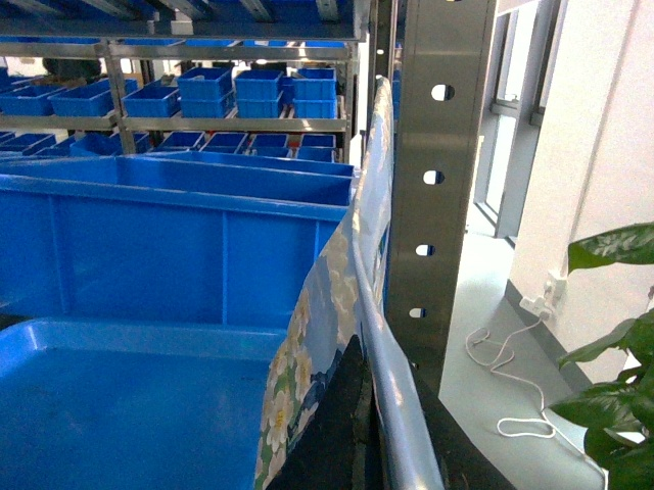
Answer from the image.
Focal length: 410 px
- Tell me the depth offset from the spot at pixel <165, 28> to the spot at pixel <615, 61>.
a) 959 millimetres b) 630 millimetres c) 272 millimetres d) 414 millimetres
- c
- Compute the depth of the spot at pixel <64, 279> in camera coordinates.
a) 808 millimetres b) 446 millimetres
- b
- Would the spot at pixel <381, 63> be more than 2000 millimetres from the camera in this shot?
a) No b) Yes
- a
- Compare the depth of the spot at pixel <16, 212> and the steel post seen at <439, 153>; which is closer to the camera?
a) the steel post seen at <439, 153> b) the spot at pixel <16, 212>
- a
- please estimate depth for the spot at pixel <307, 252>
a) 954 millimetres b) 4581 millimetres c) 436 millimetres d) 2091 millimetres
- c
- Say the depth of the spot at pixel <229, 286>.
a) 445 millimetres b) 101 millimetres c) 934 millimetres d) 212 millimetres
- a
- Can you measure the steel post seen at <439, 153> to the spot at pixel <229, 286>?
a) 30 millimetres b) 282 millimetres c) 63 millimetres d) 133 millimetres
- b
